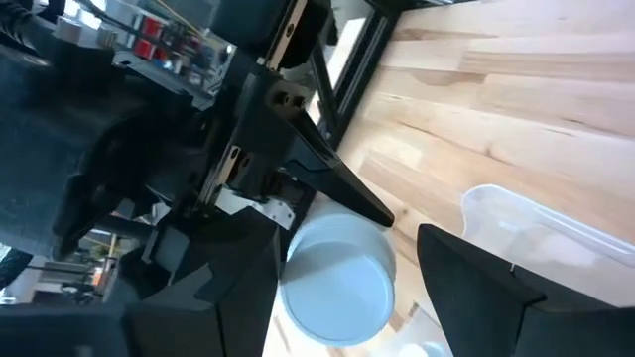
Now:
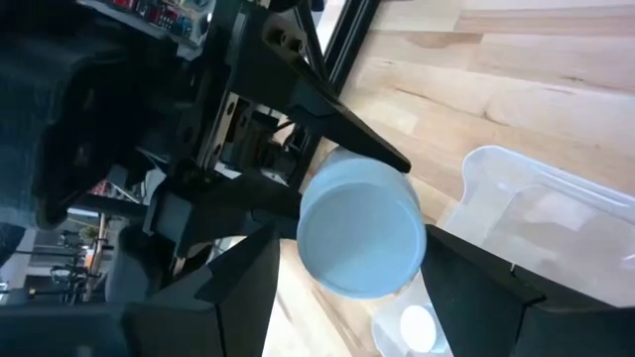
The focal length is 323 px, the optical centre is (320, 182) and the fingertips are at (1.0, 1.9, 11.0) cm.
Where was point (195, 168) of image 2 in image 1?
[197, 204]
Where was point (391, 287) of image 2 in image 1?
[369, 333]
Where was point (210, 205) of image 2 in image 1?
[206, 241]
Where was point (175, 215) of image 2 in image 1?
[173, 247]
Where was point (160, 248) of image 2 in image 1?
[154, 277]
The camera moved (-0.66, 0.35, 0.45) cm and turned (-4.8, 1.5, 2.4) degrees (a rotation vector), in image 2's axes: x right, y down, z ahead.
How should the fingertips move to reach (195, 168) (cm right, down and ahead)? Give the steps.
In image 1: (197, 204)
Lens distortion: small, but the parallax is too slight for a reliable depth
Depth ~ 13.7 cm
Right of the camera = (x - centre x) * depth / focal length = (195 - 320) * 13.7 / 323 = -5.3 cm
Down from the camera = (y - centre y) * depth / focal length = (168 - 182) * 13.7 / 323 = -0.6 cm
Offset = (right, down, depth) - fingertips = (-5.3, -0.6, 13.7) - (1.0, 1.9, 11.0) = (-6.3, -2.5, 2.7) cm
Would the fingertips close on that exact spot? no
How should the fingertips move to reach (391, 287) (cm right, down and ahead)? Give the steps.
In image 1: (369, 333)
Lens distortion: small
With the camera's turn undone = (369, 333) rotated by (4.8, -1.5, -2.4) degrees = (364, 299)
Shift in x = 364 - 391 = -27 px
Pixels from centre = 364 - 320 = 44 px
Depth = (focal length * move right - pixels from centre * move ahead) / shift = (323 * (-0.66) - 44 * 0.45) / (-27) = (-213.18 - 19.8) / (-27) = -232.98 / (-27) = 8.6 cm
Right of the camera = (x - centre x) * depth / focal length = (391 - 320) * 8.6 / 323 = 1.9 cm
Down from the camera = (y - centre y) * depth / focal length = (287 - 182) * 8.6 / 323 = 2.8 cm
Offset = (right, down, depth) - fingertips = (1.9, 2.8, 8.6) - (1.0, 1.9, 11.0) = (0.9, 0.9, -2.4) cm
Would the fingertips close on that exact spot? yes
